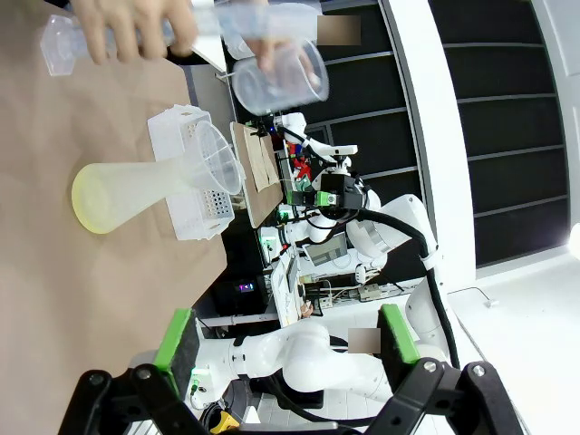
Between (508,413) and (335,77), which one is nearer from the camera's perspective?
(508,413)

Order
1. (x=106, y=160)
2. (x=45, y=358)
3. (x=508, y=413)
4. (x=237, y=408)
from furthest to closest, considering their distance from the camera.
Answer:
(x=237, y=408) → (x=106, y=160) → (x=45, y=358) → (x=508, y=413)

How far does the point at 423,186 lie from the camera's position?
435.0 cm

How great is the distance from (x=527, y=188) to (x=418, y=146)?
1.943m

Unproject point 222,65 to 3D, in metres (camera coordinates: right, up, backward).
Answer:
(-0.283, 0.672, -1.271)

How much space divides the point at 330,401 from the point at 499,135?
4.156 meters

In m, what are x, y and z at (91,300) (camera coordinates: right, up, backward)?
(-0.272, -0.106, -0.388)

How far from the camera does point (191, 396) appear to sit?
75.5cm

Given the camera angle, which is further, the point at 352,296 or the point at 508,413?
the point at 352,296

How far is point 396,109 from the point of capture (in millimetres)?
4299

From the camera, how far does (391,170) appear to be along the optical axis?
4.493 meters

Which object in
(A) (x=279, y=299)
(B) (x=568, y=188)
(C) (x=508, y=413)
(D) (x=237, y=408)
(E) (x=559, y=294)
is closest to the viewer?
(C) (x=508, y=413)

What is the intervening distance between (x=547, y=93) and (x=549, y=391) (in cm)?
423.0

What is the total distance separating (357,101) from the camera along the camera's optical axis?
14.353 feet

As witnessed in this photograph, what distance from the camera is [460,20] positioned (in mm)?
3634

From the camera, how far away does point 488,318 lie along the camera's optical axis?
345.5 centimetres

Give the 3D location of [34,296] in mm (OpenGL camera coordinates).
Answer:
(-291, -84, -289)

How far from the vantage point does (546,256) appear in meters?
4.135

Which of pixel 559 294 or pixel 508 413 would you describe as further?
pixel 559 294

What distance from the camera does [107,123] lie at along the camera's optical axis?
48.3cm

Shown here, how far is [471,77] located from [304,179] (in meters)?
2.854

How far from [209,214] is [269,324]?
68.17 inches

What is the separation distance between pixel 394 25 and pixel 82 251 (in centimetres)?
474.3
